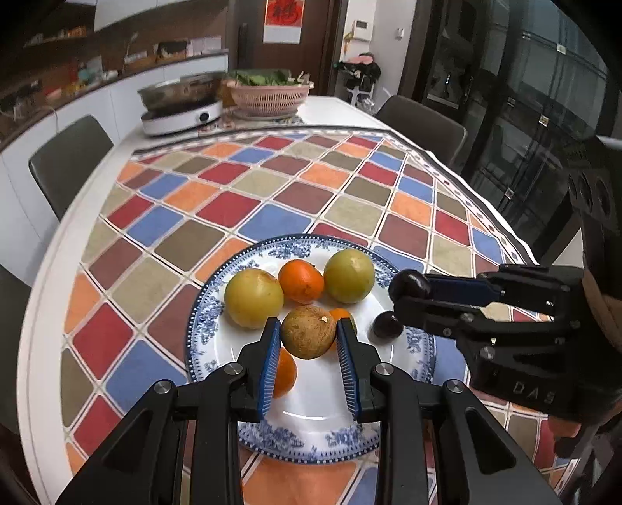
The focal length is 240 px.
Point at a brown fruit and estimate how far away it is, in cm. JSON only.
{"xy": [307, 330], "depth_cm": 10.5}
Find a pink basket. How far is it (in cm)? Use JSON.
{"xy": [255, 100], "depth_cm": 49.3}
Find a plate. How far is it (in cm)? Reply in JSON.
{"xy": [307, 425], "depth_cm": 14.6}
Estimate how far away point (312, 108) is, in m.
0.707
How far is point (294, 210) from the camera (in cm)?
30.9
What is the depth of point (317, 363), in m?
0.183
